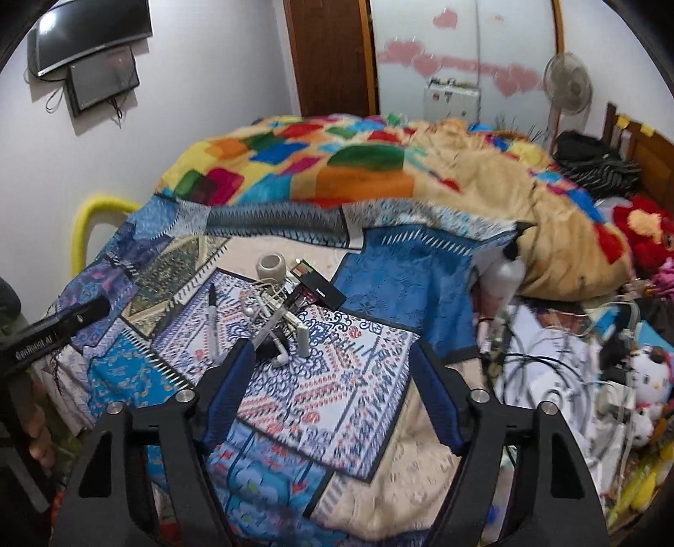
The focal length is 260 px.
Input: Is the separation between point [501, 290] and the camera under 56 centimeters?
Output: yes
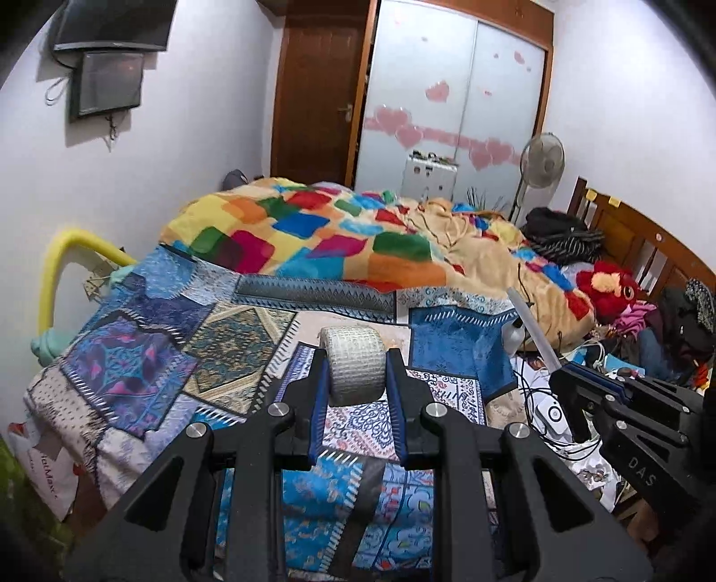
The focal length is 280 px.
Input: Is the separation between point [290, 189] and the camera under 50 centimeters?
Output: no
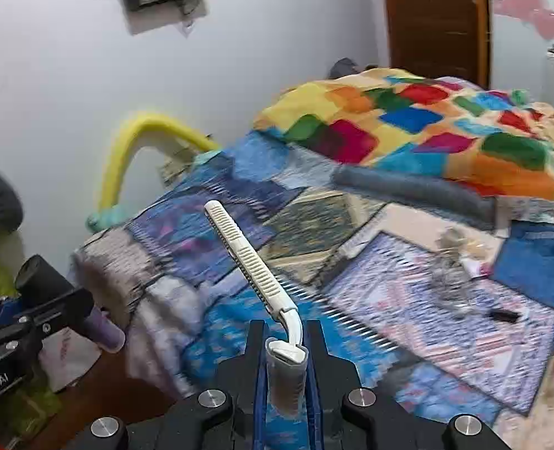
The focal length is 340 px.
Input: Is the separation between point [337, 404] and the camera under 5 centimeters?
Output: no
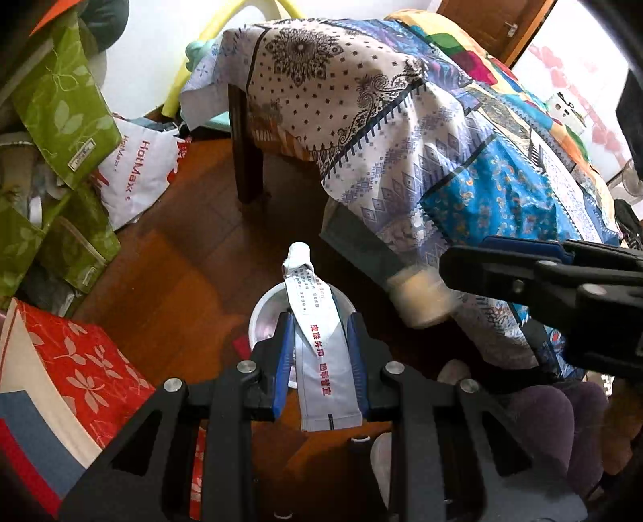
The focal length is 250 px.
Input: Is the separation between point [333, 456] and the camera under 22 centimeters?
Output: no
